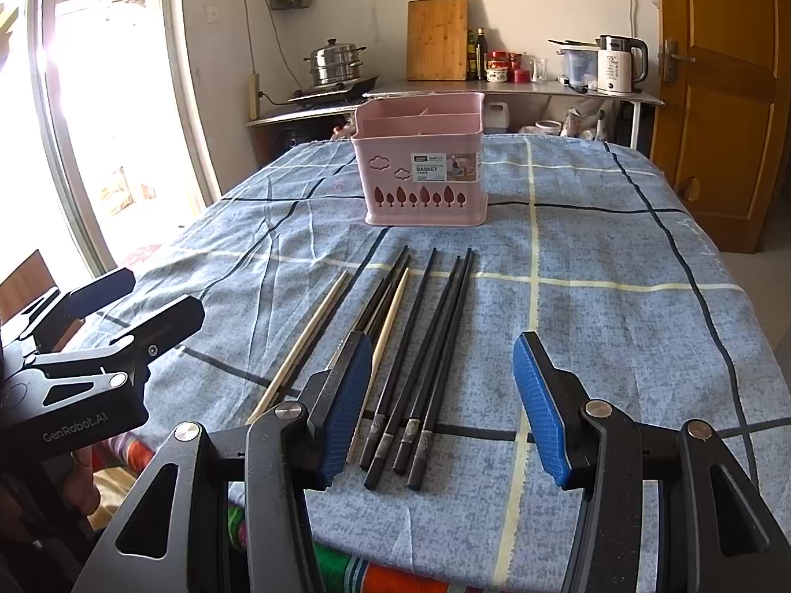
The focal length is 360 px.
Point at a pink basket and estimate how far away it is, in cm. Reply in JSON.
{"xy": [418, 147], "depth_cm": 37.0}
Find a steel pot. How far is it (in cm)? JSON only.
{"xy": [334, 63], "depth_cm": 141.8}
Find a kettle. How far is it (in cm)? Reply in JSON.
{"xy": [614, 58], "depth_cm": 106.1}
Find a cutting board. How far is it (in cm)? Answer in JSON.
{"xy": [437, 24], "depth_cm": 147.8}
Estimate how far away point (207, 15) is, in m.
1.059
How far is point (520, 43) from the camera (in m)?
1.487
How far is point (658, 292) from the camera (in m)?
0.280
